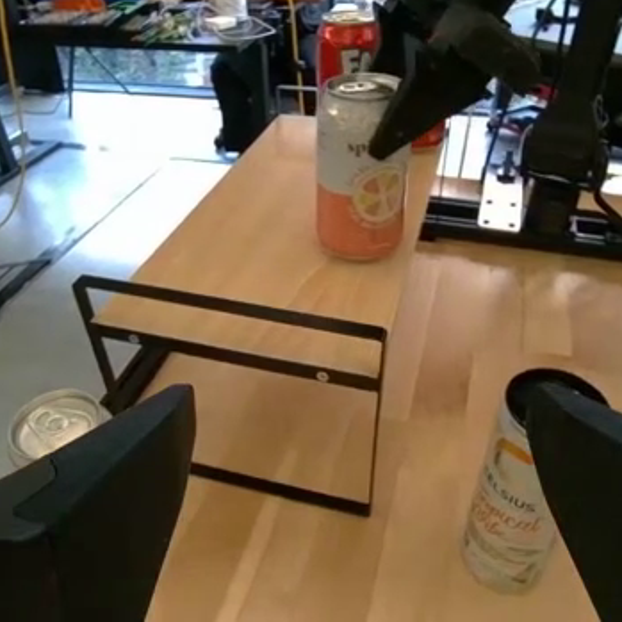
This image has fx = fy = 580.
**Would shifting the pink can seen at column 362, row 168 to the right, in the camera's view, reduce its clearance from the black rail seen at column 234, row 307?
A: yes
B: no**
B: no

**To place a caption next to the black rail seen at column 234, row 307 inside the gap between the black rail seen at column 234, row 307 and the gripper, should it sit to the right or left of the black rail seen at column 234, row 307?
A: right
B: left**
A: right

